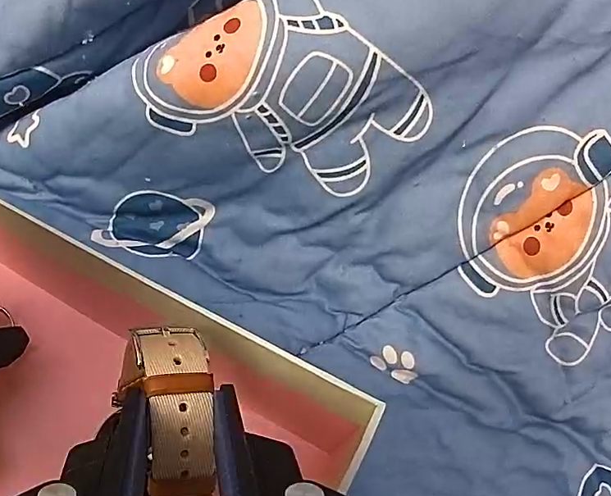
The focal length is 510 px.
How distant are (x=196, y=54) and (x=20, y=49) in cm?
8.1

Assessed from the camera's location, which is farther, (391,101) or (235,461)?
(391,101)

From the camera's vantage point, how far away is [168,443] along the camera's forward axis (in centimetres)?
10.9

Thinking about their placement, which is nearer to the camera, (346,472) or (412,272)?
(346,472)

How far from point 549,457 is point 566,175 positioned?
118 millimetres

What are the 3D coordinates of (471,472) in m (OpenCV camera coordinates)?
(0.072, 0.087, 0.182)

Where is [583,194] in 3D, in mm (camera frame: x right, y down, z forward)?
(114, -22, 181)

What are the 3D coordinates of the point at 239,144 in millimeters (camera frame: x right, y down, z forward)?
(-25, -40, 192)

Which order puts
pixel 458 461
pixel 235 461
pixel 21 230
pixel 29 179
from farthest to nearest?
pixel 29 179 → pixel 458 461 → pixel 21 230 → pixel 235 461

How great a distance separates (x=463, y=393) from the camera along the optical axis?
0.202 meters

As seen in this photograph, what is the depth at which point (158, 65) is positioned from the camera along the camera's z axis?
0.185 m

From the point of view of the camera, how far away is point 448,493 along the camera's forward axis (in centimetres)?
17.5

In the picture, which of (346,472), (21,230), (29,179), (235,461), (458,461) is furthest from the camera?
(29,179)

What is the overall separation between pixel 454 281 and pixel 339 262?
0.050 metres

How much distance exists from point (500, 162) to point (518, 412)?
10.7 centimetres

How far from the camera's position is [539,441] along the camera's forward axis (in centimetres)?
19.7

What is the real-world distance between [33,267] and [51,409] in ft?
0.191

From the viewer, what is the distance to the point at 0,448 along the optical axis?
14.4 centimetres

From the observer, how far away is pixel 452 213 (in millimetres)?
195

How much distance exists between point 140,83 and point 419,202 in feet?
0.396

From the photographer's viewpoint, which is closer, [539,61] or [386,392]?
[539,61]

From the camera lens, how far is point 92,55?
20.3 centimetres

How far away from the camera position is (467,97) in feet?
0.569
